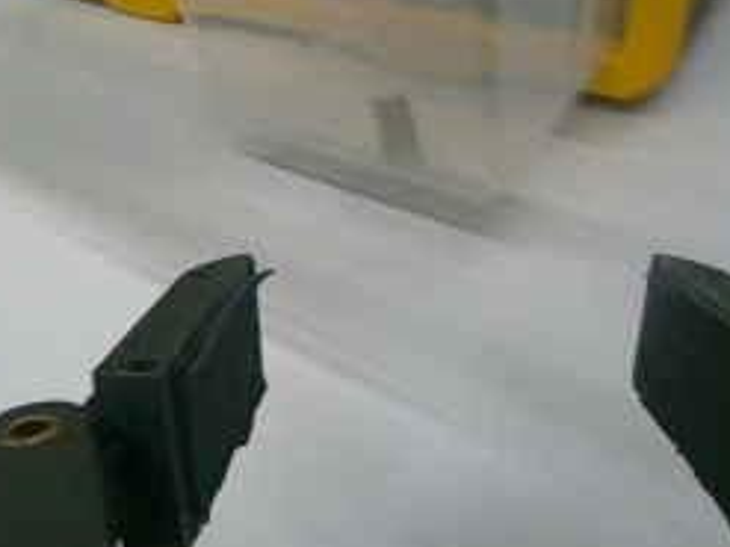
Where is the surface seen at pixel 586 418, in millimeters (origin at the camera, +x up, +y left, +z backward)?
(-36, -56, -158)

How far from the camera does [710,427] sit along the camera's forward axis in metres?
0.083

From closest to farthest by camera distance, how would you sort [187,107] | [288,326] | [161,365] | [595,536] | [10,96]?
[161,365] < [595,536] < [288,326] < [187,107] < [10,96]

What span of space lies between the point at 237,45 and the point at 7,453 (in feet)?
0.550

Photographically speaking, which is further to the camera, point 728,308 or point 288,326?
point 288,326

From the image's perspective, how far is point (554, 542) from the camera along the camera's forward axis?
0.137 m

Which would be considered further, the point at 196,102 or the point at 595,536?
the point at 196,102

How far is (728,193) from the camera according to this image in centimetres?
21.4

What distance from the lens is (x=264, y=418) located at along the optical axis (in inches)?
6.65

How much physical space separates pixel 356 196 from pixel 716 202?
12.4 centimetres

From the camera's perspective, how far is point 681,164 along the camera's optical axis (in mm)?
228

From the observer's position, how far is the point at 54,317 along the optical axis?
0.674 feet

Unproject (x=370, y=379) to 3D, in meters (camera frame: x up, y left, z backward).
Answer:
(-0.029, -0.002, -0.175)

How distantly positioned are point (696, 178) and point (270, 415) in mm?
166

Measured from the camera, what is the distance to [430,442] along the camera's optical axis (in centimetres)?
15.9

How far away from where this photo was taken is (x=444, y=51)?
162mm

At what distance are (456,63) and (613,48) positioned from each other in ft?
0.321

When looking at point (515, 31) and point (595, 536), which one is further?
point (515, 31)

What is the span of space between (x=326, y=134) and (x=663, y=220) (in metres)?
0.115

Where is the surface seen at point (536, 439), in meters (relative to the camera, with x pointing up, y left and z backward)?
(-0.041, -0.042, -0.156)

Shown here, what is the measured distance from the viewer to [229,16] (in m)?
0.198

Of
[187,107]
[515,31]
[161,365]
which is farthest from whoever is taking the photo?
[187,107]

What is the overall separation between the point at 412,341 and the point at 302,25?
94 millimetres
